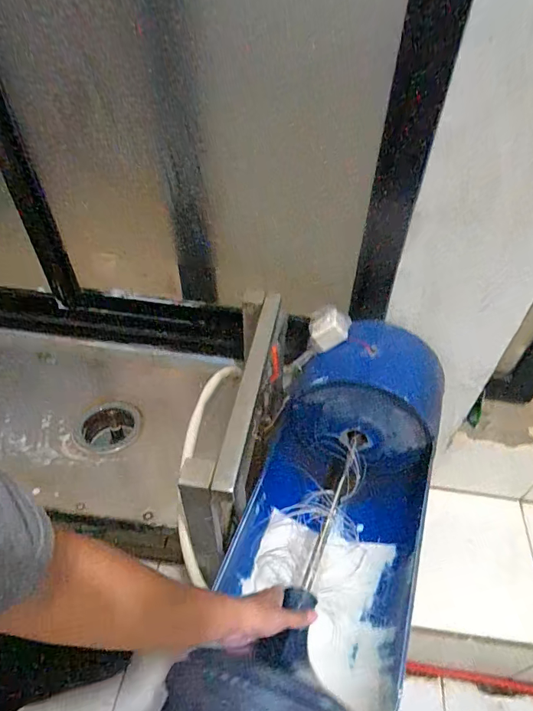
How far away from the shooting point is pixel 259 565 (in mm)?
723

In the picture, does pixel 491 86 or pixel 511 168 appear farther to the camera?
pixel 511 168

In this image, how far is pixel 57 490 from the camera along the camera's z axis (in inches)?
28.71

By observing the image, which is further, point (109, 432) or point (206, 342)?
point (206, 342)

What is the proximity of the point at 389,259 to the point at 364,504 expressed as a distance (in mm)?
490

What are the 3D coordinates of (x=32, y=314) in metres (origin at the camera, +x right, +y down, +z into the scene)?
(-0.530, -0.084, 1.037)

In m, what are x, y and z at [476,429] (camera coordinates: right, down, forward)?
(0.553, 0.198, 1.082)

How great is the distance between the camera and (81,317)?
104.0 cm

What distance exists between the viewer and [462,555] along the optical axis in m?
1.086

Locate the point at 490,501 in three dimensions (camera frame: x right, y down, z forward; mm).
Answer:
(667, 437, 1197)

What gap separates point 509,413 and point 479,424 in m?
0.114

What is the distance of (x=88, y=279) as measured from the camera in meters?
0.990

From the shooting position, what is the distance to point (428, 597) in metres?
0.997

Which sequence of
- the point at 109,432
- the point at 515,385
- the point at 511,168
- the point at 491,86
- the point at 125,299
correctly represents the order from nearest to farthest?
the point at 491,86, the point at 511,168, the point at 109,432, the point at 125,299, the point at 515,385

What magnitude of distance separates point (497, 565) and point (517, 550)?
84 millimetres

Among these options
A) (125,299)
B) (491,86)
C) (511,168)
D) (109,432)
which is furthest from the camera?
(125,299)

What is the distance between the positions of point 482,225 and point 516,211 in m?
0.056

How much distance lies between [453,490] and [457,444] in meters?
0.198

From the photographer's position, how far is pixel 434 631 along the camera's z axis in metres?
0.953

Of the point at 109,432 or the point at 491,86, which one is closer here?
the point at 491,86

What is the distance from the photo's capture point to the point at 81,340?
102.8cm

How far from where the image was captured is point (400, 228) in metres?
0.829

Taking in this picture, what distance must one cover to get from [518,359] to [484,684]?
0.912 metres
